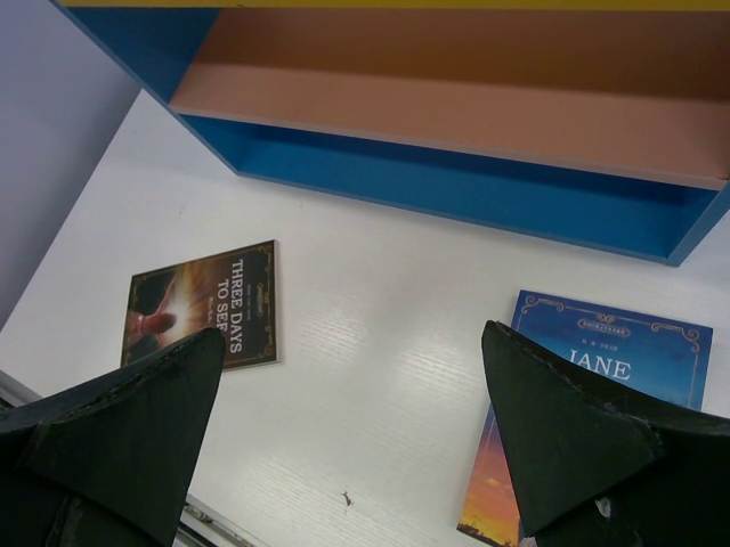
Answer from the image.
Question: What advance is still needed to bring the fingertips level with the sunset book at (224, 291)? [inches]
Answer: 9.5

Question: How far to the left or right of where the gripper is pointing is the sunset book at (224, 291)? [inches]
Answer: left 6.3

